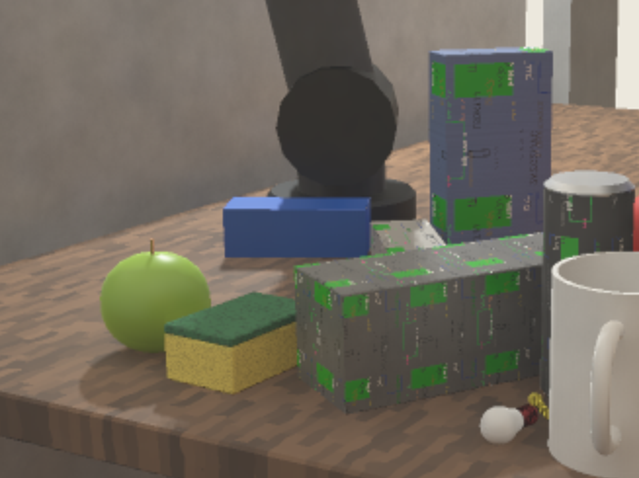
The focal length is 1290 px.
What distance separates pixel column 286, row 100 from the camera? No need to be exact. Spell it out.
One hundred fourteen centimetres
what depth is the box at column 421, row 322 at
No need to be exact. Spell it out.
Seventy-six centimetres
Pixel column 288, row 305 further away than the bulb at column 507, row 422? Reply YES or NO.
YES
